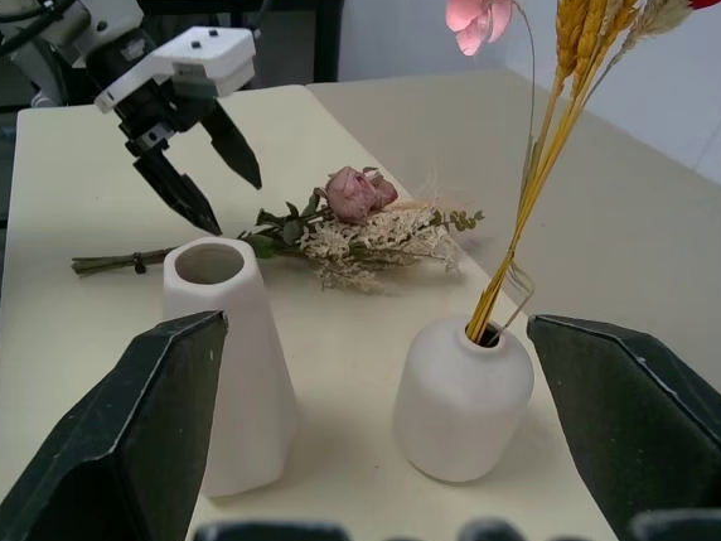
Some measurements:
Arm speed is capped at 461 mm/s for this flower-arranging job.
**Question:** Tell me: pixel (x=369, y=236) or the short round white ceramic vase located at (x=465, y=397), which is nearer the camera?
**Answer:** short round white ceramic vase located at (x=465, y=397)

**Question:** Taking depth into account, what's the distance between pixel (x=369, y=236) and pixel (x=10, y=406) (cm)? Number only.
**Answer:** 27.8

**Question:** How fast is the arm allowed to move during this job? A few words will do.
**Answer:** At most 461 mm/s

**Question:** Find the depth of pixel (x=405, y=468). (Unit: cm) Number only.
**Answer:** 30.9

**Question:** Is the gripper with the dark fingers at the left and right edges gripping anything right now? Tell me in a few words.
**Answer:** No, it's holding nothing

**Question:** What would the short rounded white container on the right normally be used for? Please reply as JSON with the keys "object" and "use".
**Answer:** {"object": "vase", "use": "holding and displaying flowers or dried stems"}

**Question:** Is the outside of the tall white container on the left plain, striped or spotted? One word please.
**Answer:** Plain

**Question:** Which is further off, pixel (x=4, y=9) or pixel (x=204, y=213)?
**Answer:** pixel (x=204, y=213)

